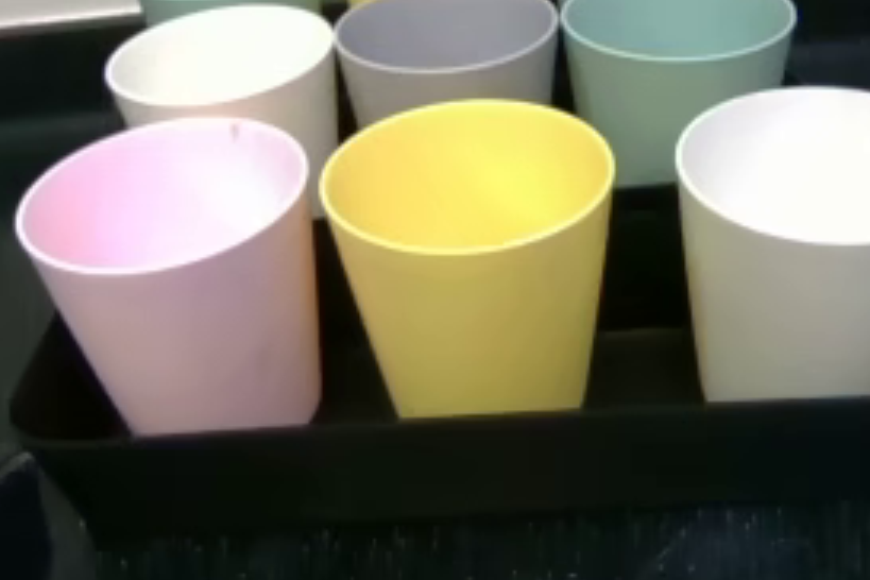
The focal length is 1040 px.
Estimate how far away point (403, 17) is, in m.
0.370
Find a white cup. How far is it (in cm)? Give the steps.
Location: (833, 176)
Endpoints: (829, 89), (839, 395)
Size in the image = sqrt((839 - 829)^2 + (395 - 89)^2) = 306 px
Real size: about 8.3 cm
Depth = focal length * real size / size in the image = 1040 * 8.3 / 306 = 28.2 cm
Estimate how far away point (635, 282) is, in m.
0.338
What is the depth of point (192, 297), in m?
0.256
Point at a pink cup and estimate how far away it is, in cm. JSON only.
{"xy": [160, 221], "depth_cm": 31.2}
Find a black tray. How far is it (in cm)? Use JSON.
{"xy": [654, 447], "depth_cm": 26.7}
